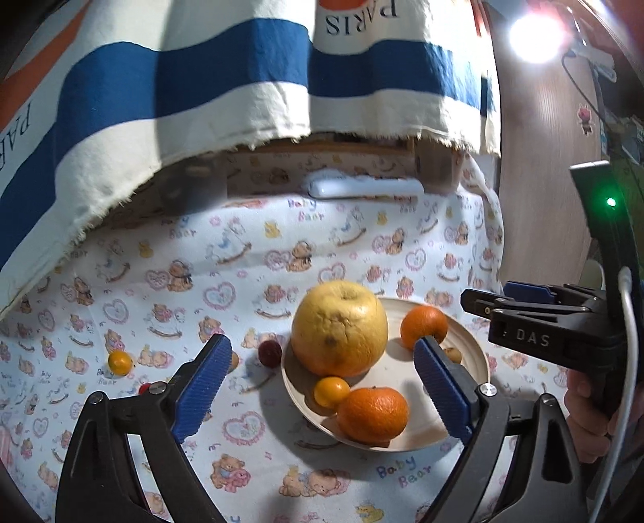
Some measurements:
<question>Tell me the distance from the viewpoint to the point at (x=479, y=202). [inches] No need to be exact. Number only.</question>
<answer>14</answer>
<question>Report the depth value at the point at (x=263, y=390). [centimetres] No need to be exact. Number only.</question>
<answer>20</answer>
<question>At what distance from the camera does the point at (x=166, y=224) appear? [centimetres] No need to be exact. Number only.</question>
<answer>20</answer>
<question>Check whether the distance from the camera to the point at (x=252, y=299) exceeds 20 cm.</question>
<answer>yes</answer>
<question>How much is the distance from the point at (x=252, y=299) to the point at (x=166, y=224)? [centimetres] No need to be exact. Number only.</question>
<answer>13</answer>
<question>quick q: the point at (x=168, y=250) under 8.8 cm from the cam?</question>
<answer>no</answer>
